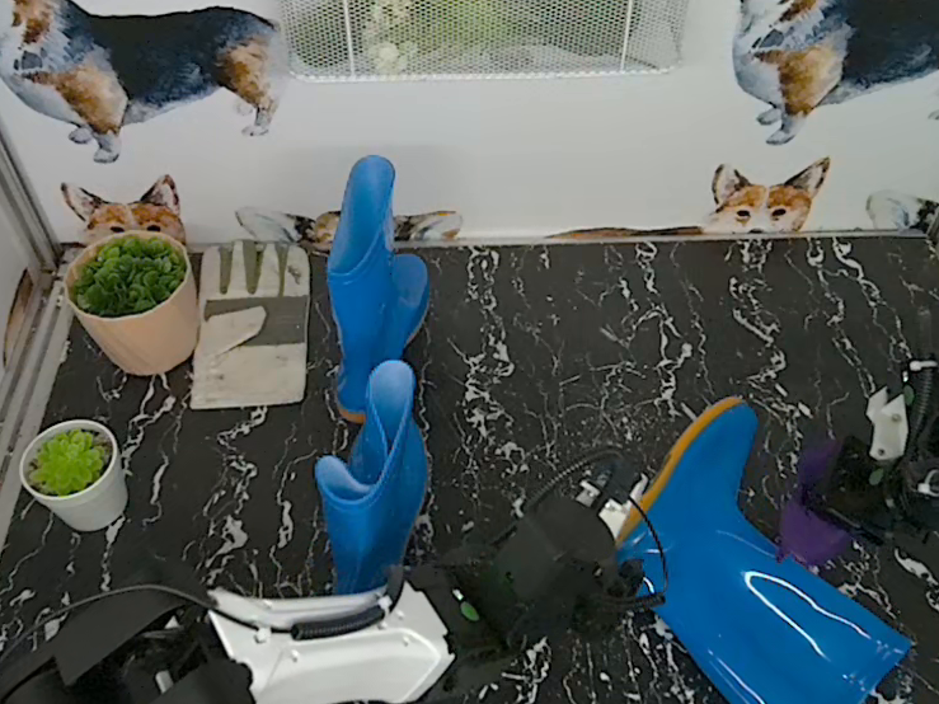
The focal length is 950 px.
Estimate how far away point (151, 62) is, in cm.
106.5
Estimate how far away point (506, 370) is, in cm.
110.9
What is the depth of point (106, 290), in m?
1.042
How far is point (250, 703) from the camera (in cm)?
46.0
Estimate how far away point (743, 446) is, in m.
0.987
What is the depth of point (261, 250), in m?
1.234
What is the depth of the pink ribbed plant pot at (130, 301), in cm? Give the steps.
Edges: (130, 230), (130, 372)
True size ~ 16.1 cm
Size in pixels = 372 - 230 = 142 px
Distance from the camera = focal length * true size / size in pixels = 950 * 16.1 / 142 = 107.7 cm
